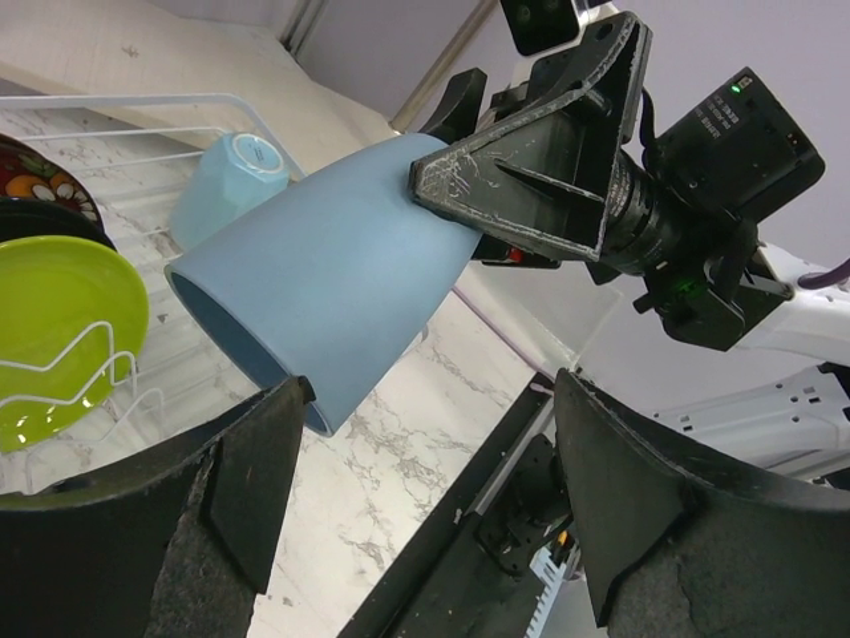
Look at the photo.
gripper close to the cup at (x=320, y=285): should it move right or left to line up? left
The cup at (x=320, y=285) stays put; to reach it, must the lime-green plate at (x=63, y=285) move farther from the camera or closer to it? closer
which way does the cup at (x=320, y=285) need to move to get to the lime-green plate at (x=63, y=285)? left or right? left
